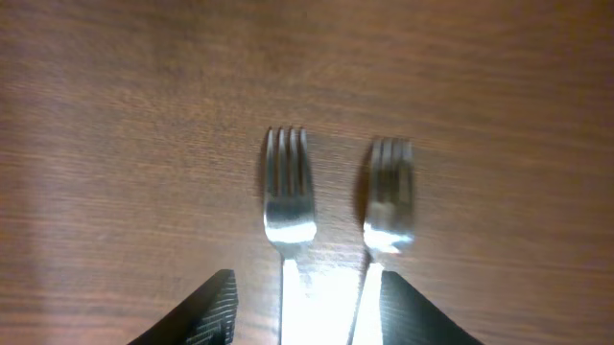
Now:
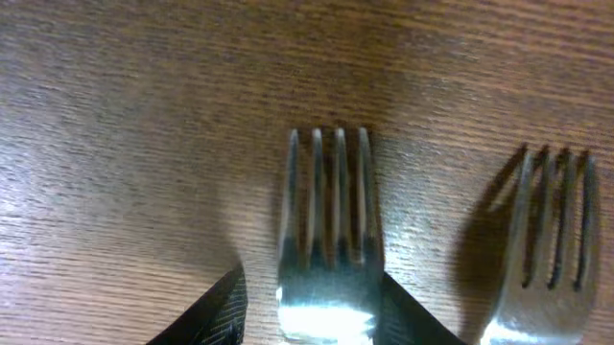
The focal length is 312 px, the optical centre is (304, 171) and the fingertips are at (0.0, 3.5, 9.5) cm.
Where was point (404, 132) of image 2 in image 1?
[317, 130]
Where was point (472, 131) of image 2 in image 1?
[350, 129]
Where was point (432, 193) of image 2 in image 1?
[335, 161]
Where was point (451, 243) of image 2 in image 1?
[348, 190]
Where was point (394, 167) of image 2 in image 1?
[315, 148]
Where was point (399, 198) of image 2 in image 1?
[319, 165]
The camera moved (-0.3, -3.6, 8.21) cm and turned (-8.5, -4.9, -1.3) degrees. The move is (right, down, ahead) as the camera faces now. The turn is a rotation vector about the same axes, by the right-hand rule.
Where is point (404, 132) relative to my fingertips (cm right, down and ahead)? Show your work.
Match in image 1: (317, 130)
Lens distortion: small
Corrected for the turn = (317, 130) rotated by (8.5, 4.9, 1.3) degrees = (346, 82)
Disparity in x = 346 - 404 = -58 px
Pixels from centre = 346 - 304 = 42 px
Depth = (focal length × move right - pixels from centre × move ahead) / disparity = (312 × (-0.3) - 42 × 8.21) / (-58) = (-93.6 - 344.82) / (-58) = -438.42 / (-58) = 7.6 cm
Right of the camera = (x - centre x) × depth / focal length = (404 - 304) × 7.6 / 312 = 2.4 cm
Down from the camera = (y - centre y) × depth / focal length = (132 - 171) × 7.6 / 312 = -0.9 cm
Offset = (right, down, depth) - fingertips = (2.4, -0.9, 7.6) - (0.0, 3.5, 9.5) = (2.4, -4.4, -1.9) cm
Would the fingertips close on that exact spot? no
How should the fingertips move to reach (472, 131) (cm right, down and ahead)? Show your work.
Match in image 1: (350, 129)
Lens distortion: small
Corrected for the turn = (350, 129) rotated by (8.5, 4.9, 1.3) degrees = (381, 81)
Disparity in x = 381 - 472 = -91 px
Pixels from centre = 381 - 304 = 77 px
Depth = (focal length × move right - pixels from centre × move ahead) / disparity = (312 × (-0.3) - 77 × 8.21) / (-91) = (-93.6 - 632.17) / (-91) = -725.77 / (-91) = 8.0 cm
Right of the camera = (x - centre x) × depth / focal length = (472 - 304) × 8.0 / 312 = 4.3 cm
Down from the camera = (y - centre y) × depth / focal length = (131 - 171) × 8.0 / 312 = -1.0 cm
Offset = (right, down, depth) - fingertips = (4.3, -1.0, 8.0) - (0.0, 3.5, 9.5) = (4.3, -4.5, -1.5) cm
Would the fingertips close on that exact spot? no
